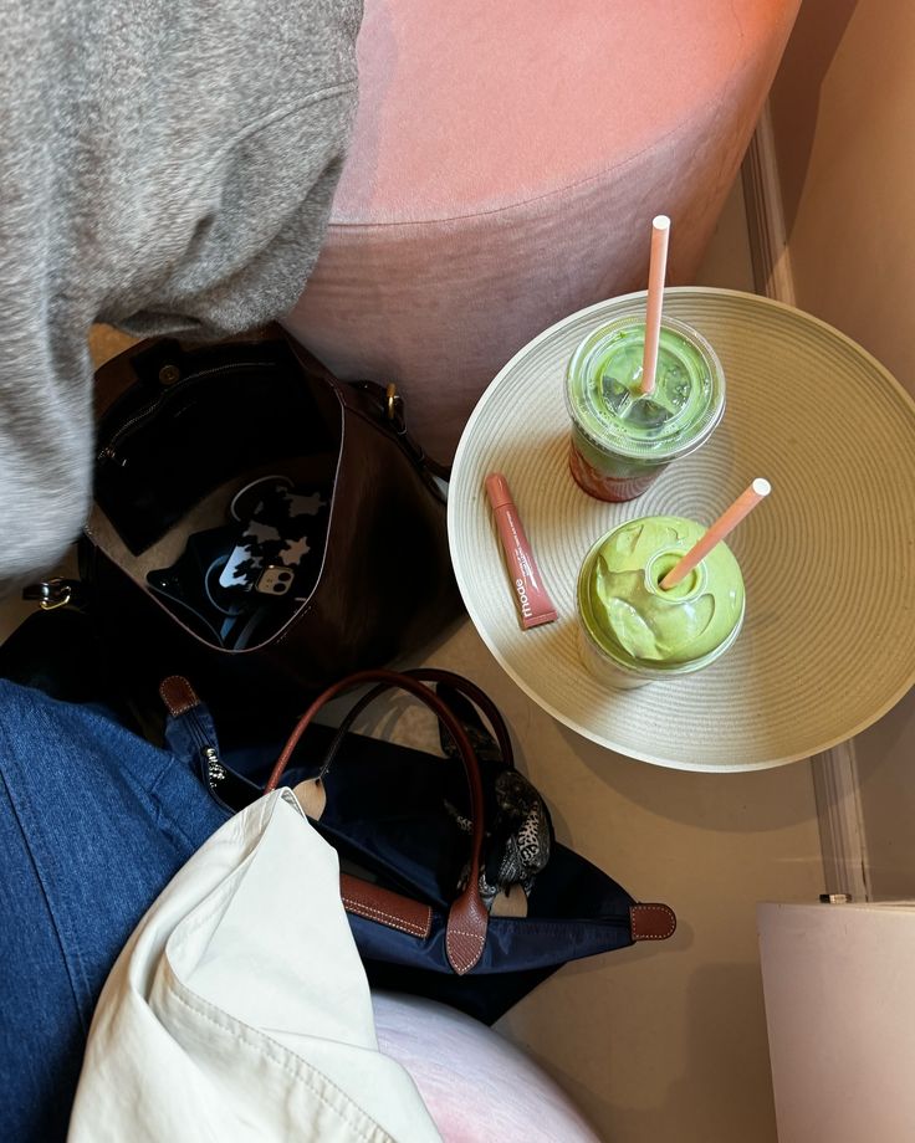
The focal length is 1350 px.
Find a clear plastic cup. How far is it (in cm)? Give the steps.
Pixel: (633, 415)
Edges: (588, 492), (685, 326)
Apparent size = √((685 − 588)² + (492 − 326)²) = 192 px
Physical size ≈ 11.5 cm
Depth = focal length × physical size / apparent size = 1350 × 11.5 / 192 = 80.9 cm
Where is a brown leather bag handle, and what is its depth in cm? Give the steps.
Pixel: (469, 898)
Edges: (357, 672), (481, 953)
Apparent size = √((481 − 357)² + (953 − 672)²) = 307 px
Physical size ≈ 21.1 cm
Depth = focal length × physical size / apparent size = 1350 × 21.1 / 307 = 92.8 cm
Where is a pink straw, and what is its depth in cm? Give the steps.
Pixel: (654, 298)
Edges: (647, 391), (662, 215)
Apparent size = √((662 − 647)² + (391 − 215)²) = 177 px
Physical size ≈ 9.7 cm
Depth = focal length × physical size / apparent size = 1350 × 9.7 / 177 = 74.0 cm
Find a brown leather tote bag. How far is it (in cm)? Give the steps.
Pixel: (259, 523)
Edges: (98, 370), (400, 657)
Apparent size = √((400 − 98)² + (657 − 370)²) = 417 px
Physical size ≈ 31.1 cm
Depth = focal length × physical size / apparent size = 1350 × 31.1 / 417 = 100.7 cm
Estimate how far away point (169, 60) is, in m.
0.659
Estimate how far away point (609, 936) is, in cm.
94.7
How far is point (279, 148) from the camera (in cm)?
71.5
